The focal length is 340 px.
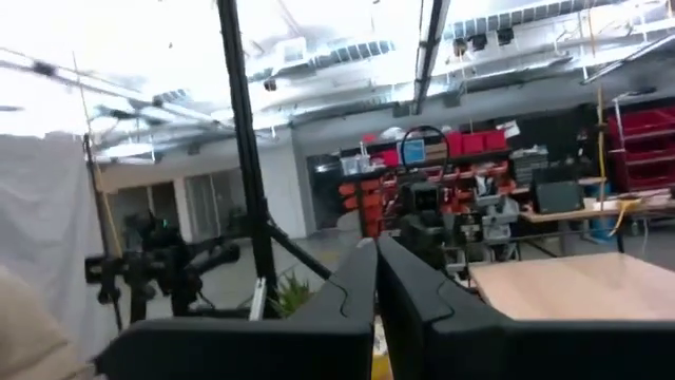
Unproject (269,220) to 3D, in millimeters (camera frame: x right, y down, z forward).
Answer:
(-139, 61, 731)

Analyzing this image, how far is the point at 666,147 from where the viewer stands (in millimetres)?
3355

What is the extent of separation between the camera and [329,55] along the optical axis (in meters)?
3.539

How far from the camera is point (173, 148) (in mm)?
4026

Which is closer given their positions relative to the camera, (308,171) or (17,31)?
(17,31)

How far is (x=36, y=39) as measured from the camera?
2.721 metres

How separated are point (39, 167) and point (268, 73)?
236.1 centimetres

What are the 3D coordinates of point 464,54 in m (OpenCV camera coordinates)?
(1.453, -1.530, 3.773)

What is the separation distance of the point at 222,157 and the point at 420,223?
3832mm

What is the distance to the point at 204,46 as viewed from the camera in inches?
124.69

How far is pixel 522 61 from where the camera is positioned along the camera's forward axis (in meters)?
3.841

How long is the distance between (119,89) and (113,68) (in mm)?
305

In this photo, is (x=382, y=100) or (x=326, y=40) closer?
(x=326, y=40)

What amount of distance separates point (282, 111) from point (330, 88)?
654 millimetres

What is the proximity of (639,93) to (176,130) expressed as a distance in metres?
5.360

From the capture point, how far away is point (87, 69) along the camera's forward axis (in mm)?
3139

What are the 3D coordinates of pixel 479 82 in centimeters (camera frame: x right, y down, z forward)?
(174.6, -130.9, 407.5)

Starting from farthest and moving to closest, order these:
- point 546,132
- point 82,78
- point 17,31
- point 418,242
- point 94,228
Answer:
point 546,132 → point 82,78 → point 17,31 → point 94,228 → point 418,242

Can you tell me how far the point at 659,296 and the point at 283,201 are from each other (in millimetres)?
3945

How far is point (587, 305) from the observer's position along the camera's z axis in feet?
1.042

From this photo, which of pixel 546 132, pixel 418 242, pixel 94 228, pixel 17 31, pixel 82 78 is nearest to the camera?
pixel 418 242

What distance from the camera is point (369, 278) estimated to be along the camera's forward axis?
75 millimetres

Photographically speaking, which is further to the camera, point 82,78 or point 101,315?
point 82,78
